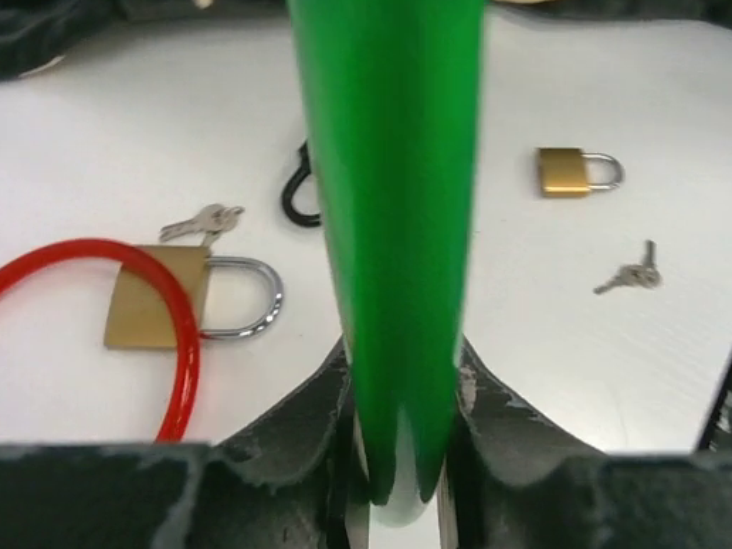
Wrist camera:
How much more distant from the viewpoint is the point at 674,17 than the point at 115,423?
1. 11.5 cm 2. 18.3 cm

1

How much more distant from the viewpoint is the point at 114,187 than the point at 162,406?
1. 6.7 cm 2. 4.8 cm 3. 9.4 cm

1

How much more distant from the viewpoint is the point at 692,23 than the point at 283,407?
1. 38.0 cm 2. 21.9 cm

1

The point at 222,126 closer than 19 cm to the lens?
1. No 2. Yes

1

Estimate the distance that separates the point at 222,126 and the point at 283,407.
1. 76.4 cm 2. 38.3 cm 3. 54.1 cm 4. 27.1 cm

2

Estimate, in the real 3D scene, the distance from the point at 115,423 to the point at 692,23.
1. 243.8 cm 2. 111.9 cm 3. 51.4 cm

3

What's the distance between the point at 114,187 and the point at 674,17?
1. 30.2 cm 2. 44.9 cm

2

